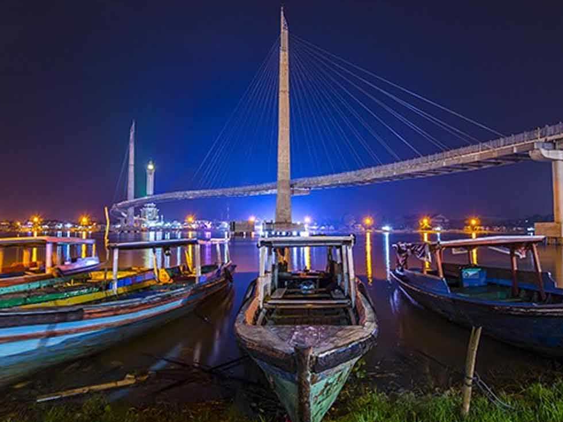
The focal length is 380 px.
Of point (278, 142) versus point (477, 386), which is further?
point (278, 142)

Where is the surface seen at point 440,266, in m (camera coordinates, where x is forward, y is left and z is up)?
(9.82, -4.19, -1.46)

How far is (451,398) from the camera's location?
4797 mm

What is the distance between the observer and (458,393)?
5.21 meters

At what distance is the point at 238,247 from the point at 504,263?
97.2 ft

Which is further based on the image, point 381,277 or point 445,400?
point 381,277

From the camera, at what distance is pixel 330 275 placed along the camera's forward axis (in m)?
11.6

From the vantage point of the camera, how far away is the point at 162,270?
507 inches

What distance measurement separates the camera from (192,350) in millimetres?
8127

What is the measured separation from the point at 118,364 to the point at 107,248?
3.70 m

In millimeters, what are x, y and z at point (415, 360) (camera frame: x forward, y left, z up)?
(7136, -2538, -2843)

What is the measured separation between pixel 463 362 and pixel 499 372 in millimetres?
703

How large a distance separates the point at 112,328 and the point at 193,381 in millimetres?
2092

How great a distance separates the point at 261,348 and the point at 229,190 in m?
74.9

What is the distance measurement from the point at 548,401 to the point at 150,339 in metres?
7.42

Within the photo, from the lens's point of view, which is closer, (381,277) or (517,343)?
(517,343)

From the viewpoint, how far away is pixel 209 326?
9.96 meters

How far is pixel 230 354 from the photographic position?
25.7 ft

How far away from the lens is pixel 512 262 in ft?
30.4

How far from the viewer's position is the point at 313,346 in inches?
158

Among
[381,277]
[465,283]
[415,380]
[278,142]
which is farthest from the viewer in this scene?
[278,142]

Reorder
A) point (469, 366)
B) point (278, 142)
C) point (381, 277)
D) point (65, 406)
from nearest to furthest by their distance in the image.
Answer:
point (469, 366)
point (65, 406)
point (381, 277)
point (278, 142)

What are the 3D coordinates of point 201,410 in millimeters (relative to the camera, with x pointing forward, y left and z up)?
(5203, 1065, -2683)
